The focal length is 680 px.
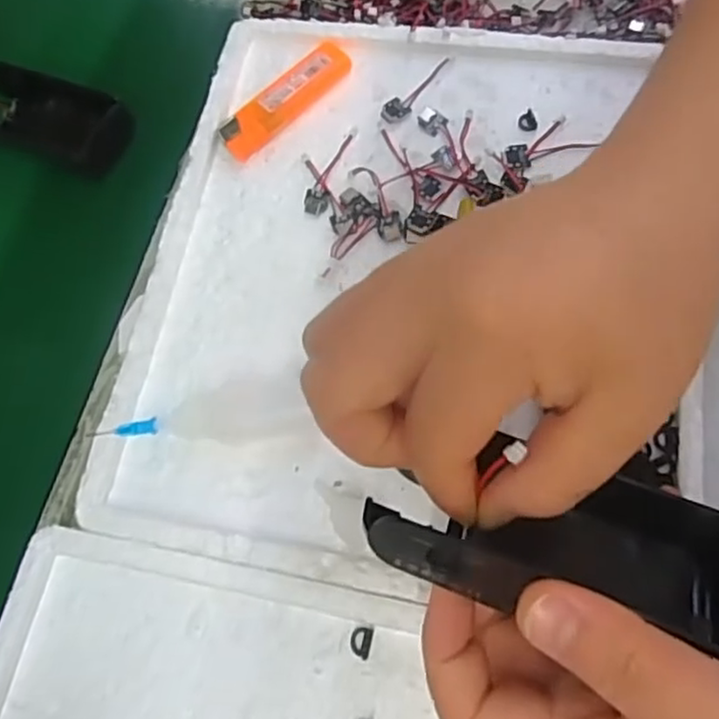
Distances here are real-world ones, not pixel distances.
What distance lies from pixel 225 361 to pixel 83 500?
81mm

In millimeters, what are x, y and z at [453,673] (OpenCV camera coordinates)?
(27, 84, 208)

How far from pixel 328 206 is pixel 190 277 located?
0.08 metres

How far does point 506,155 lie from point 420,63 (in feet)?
0.24

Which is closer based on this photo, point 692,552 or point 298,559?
point 692,552

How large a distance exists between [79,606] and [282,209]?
0.632 ft

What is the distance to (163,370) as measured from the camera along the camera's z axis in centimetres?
32.4

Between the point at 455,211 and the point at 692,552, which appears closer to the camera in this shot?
the point at 692,552

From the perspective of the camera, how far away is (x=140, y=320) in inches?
13.04

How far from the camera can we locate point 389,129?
337 mm

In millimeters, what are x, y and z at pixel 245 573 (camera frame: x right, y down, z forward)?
(-45, 82, 296)

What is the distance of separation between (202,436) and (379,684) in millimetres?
118

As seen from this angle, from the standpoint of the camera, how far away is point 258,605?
0.30 meters

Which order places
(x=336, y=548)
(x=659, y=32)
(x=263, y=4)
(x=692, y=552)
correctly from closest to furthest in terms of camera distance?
(x=692, y=552), (x=336, y=548), (x=659, y=32), (x=263, y=4)

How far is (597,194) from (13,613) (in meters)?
0.28

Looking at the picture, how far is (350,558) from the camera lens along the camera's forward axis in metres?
0.29

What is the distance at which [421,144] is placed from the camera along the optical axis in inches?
13.19

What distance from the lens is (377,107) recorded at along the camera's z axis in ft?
1.12

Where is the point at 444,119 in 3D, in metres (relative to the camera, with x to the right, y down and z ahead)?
(0.044, -0.125, 0.335)

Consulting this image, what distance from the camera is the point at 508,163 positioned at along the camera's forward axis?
32.2 cm

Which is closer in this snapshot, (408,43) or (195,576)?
(195,576)

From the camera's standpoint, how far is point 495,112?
33.5cm

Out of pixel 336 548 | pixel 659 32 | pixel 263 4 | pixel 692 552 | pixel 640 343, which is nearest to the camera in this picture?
pixel 640 343
